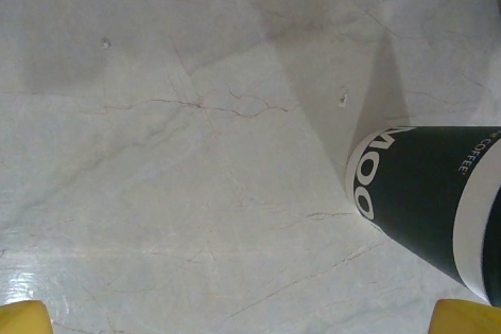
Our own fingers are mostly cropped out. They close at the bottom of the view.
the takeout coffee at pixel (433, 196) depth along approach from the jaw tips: 0.090 metres
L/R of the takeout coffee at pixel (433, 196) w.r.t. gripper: Right
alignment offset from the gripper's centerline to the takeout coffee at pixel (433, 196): 0.087 metres to the right, 0.020 metres down
